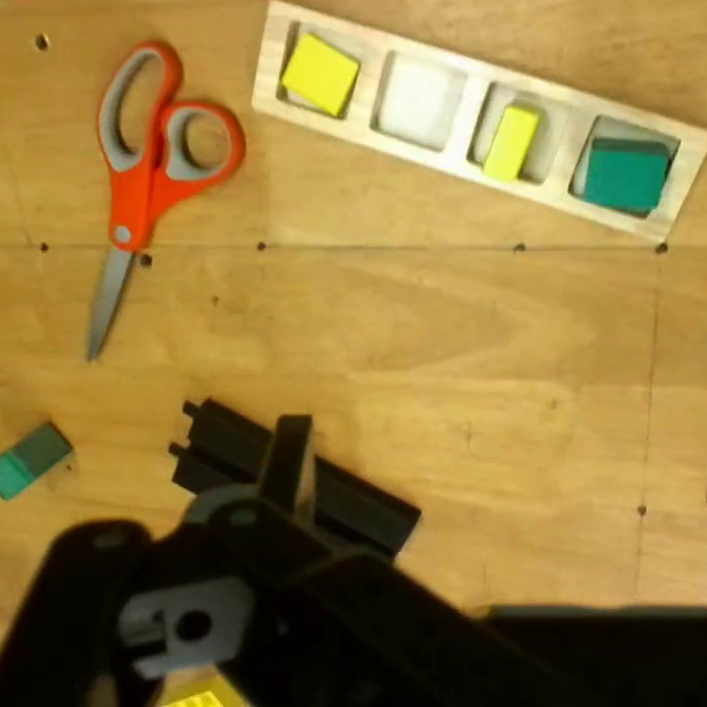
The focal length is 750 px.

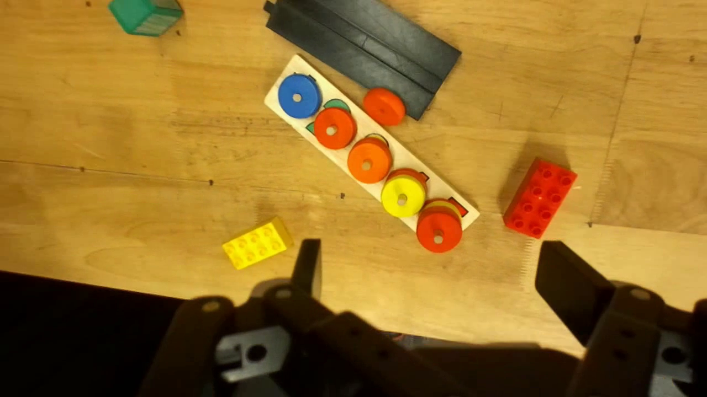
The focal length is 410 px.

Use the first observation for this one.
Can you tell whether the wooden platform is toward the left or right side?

right

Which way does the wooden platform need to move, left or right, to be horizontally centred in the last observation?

right

